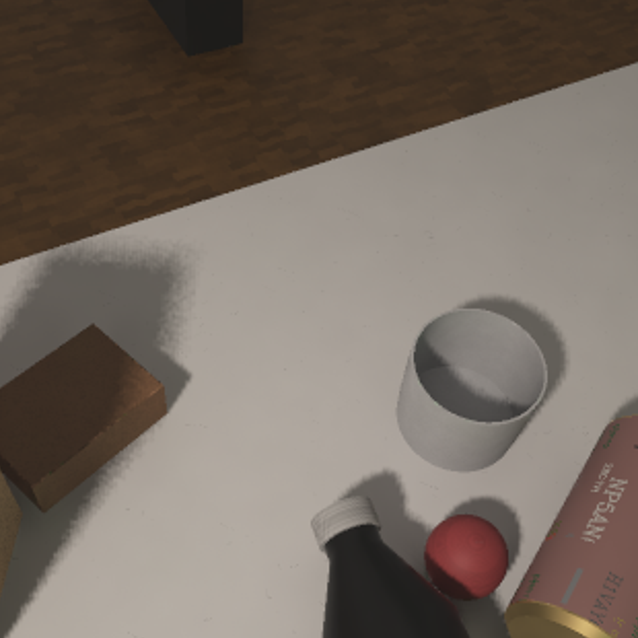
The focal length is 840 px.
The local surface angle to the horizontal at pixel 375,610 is 30°.
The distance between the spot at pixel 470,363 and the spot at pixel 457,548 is 0.127 meters.
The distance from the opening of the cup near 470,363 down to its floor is 0.052 meters.
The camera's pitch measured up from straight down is 37°.
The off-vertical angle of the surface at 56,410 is 90°.
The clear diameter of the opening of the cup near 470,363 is 0.067 meters.
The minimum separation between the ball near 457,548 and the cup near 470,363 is 0.034 meters.
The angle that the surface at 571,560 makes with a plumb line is 49°.
